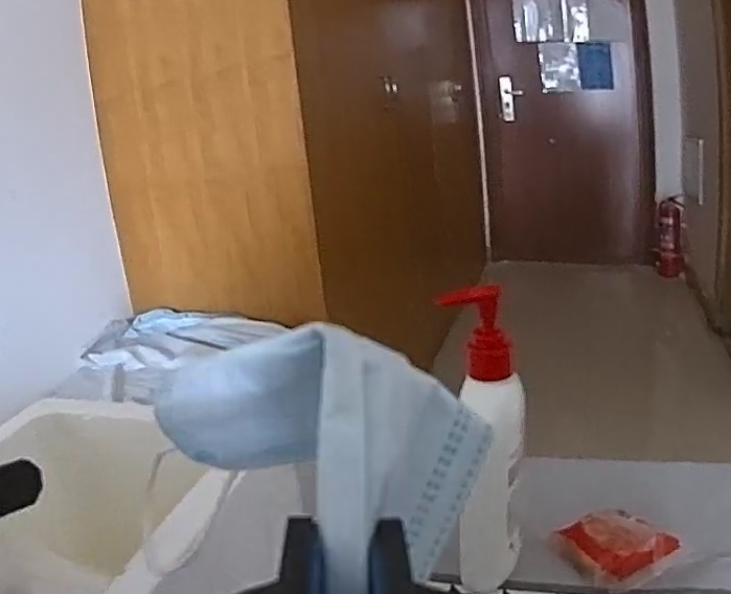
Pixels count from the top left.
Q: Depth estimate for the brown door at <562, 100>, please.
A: Around 3.51 metres.
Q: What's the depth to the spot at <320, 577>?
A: Around 0.10 metres.
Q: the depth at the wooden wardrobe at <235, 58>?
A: Around 1.40 metres.
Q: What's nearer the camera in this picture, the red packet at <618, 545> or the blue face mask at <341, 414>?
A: The blue face mask.
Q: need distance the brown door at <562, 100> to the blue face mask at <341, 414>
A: Around 3.77 metres.
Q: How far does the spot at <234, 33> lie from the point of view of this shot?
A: Around 1.38 metres.
